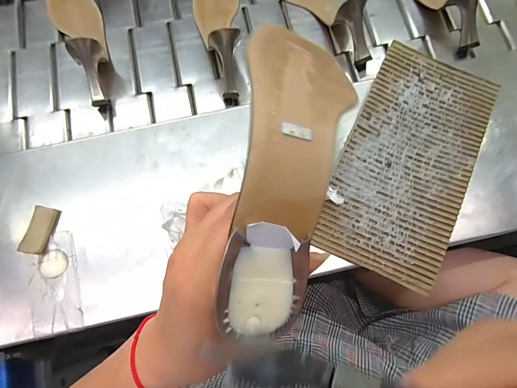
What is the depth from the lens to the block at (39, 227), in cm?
37.2
